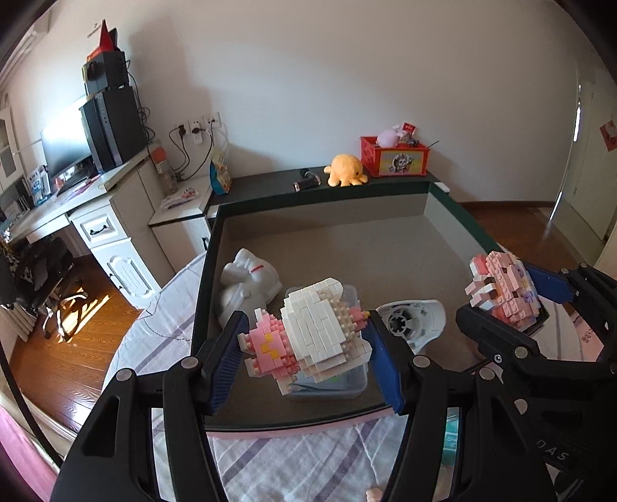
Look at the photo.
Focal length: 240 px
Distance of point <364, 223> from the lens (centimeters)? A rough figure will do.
Point <364, 223> sits about 31 centimeters away.
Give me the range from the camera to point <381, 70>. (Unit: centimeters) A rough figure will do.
It's about 92 centimeters away.
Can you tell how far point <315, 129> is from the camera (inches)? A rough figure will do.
45 inches from the camera.
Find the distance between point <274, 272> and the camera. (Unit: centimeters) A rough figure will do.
Looks like 21 centimeters.
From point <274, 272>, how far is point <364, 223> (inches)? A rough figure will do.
I get 6 inches.
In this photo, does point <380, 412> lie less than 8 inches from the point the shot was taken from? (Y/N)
Y.
